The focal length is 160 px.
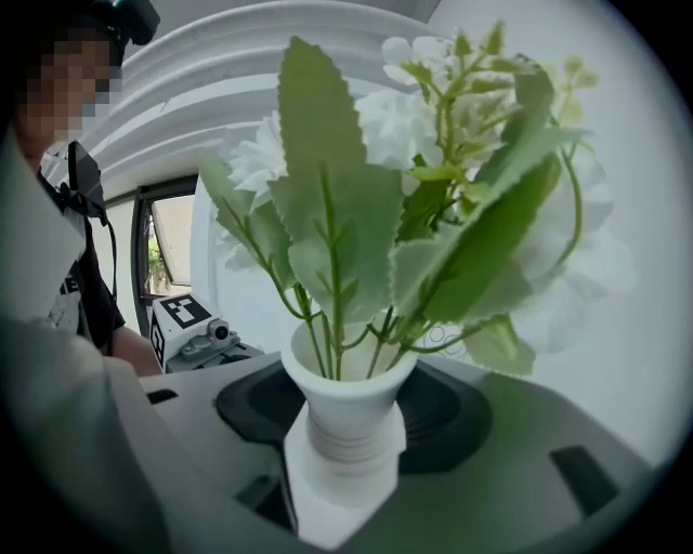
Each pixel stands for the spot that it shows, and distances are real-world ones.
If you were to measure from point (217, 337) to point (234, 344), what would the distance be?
0.027 m

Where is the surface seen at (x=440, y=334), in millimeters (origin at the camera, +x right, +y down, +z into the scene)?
(179, 122, 291)

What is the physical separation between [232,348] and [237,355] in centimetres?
1.6

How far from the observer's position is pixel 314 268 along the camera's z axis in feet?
0.204

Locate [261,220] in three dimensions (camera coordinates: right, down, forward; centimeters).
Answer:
(-3.8, -2.3, 6.3)

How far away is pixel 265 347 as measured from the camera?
723mm

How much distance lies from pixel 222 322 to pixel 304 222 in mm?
208

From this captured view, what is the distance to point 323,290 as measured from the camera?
0.066 meters

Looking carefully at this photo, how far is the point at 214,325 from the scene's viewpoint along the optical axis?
6.45 inches

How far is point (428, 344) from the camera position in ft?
0.978

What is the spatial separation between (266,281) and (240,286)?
134 millimetres

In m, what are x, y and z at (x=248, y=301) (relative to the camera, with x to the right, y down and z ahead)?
(-0.479, 0.130, 0.691)

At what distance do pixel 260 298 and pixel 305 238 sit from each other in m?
0.767

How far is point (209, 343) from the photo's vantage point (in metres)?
0.151

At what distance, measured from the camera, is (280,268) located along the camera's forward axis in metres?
0.073

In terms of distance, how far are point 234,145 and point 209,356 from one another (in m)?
0.965

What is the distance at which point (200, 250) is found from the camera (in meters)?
0.593

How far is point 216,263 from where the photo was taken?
2.130 ft
